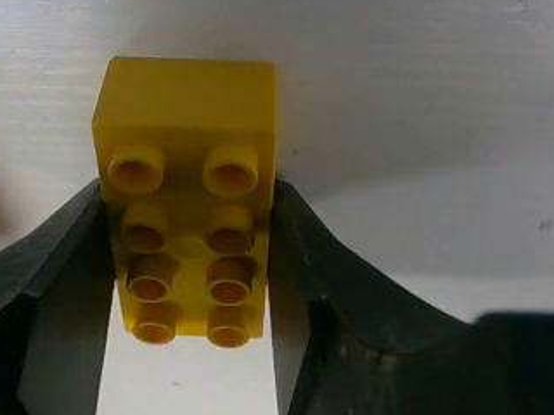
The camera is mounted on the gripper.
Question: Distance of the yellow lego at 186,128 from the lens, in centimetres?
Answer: 11.4 centimetres

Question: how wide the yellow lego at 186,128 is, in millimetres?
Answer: 31 millimetres

